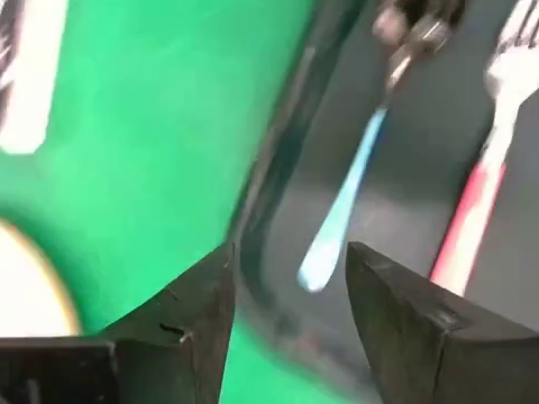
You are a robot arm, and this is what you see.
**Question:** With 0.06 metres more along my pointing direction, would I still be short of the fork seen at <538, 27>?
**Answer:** Yes.

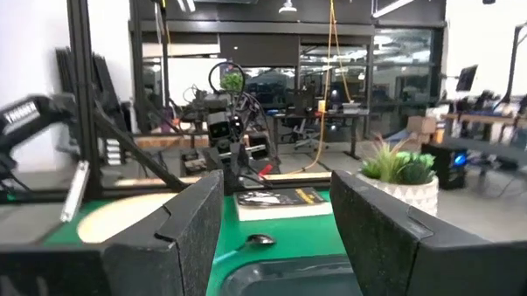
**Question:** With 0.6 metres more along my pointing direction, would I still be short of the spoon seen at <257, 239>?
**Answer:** No.

